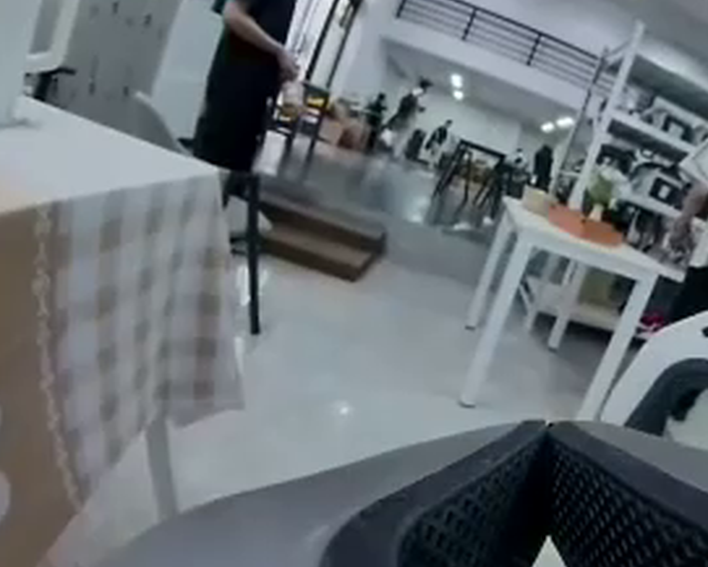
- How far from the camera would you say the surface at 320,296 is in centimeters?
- Roughly 211 cm from the viewpoint.
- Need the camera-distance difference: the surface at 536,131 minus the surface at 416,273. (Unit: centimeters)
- Looks like 140 cm.
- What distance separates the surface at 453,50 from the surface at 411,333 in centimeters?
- Approximately 384 cm.
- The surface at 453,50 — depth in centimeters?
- About 421 cm from the camera.
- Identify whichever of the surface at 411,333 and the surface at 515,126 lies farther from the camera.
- That would be the surface at 515,126.
